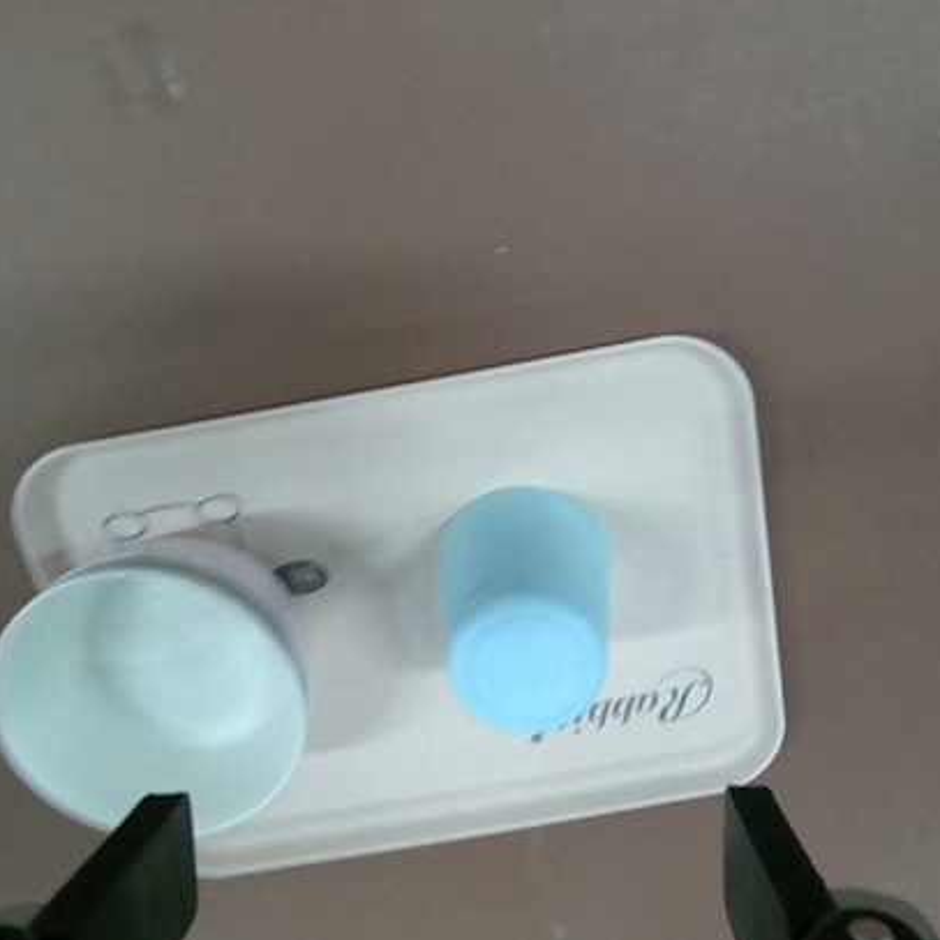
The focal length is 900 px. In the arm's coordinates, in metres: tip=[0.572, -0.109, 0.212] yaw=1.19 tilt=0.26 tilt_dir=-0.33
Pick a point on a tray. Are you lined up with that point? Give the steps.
Tray: at (444, 786)
Where the gripper would land: (485, 436)
Offset right in the picture ≈ -0.026 m
Offset up in the picture ≈ -0.173 m
Picture right, in the arm's axes = (cos(yaw), sin(yaw)) = (cos(1.19), sin(1.19)) = (0.372, 0.928)
Picture up, in the arm's axes = (-sin(yaw), cos(yaw)) = (-0.928, 0.372)
Move = offset right × picture right + offset up × picture up = -0.026 × (0.372, 0.928) + (-0.173) × (-0.928, 0.372) = (0.151, -0.088) m
Goal = tip + move = (0.572, -0.109) + (0.151, -0.088) = (0.723, -0.197) m
Length of the move = √(0.151² + (-0.088)²) = 0.175 m
Lined up (within 0.02 m)? 0.175 ≥ 0.02, so no
